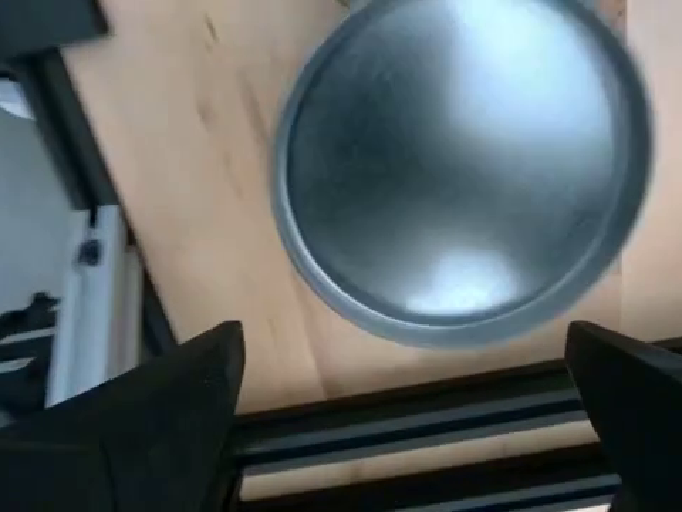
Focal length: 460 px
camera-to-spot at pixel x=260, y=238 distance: 0.180 m
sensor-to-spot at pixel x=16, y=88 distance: 0.161 m
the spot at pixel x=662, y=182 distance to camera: 0.167 m
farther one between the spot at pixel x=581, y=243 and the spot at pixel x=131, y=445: The spot at pixel x=581, y=243
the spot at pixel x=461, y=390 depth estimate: 0.190 m
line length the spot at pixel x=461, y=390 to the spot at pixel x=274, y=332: 0.082 m
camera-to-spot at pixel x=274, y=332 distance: 0.194 m
